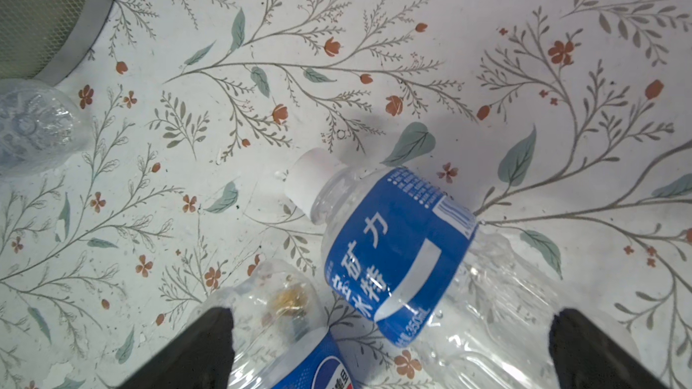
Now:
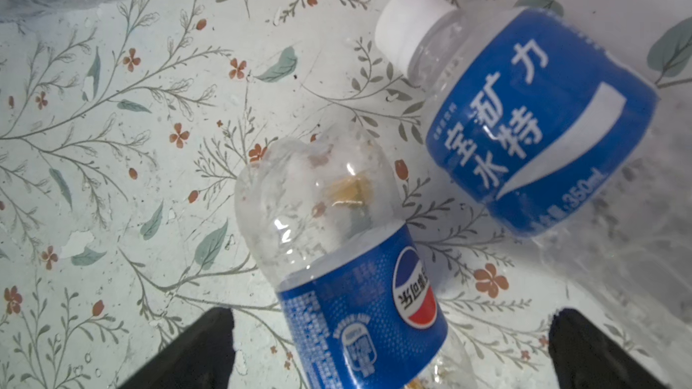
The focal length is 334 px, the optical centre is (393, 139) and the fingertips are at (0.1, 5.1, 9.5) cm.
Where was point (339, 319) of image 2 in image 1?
out of view
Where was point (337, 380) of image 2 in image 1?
out of view
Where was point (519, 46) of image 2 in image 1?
[368, 219]
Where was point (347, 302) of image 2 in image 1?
out of view
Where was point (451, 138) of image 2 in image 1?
[335, 283]
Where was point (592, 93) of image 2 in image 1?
[418, 249]
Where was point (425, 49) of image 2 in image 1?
[322, 200]
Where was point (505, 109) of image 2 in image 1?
[362, 267]
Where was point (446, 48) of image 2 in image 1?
[335, 202]
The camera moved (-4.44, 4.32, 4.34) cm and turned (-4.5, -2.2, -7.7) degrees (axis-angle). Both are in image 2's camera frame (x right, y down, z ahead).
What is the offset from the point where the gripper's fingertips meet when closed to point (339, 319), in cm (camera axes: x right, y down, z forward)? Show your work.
In image 1: out of view, so can't triangulate
Estimated depth ≈ 11.2 cm
Right of the camera ≈ -1.8 cm
Down from the camera ≈ 5.6 cm
From the fingertips = (right, down, depth) - fingertips = (-1.8, 5.6, 11.2) - (0.1, 5.1, 9.5) = (-1.9, 0.5, 1.7) cm
Would the fingertips close on that exact spot? maybe
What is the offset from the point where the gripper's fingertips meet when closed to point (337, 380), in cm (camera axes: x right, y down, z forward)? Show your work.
In image 1: out of view, so can't triangulate
Estimated depth ≈ 11.1 cm
Right of the camera ≈ -1.9 cm
Down from the camera ≈ 7.5 cm
From the fingertips = (right, down, depth) - fingertips = (-1.9, 7.5, 11.1) - (0.1, 5.1, 9.5) = (-2.0, 2.4, 1.6) cm
Would the fingertips close on that exact spot? no
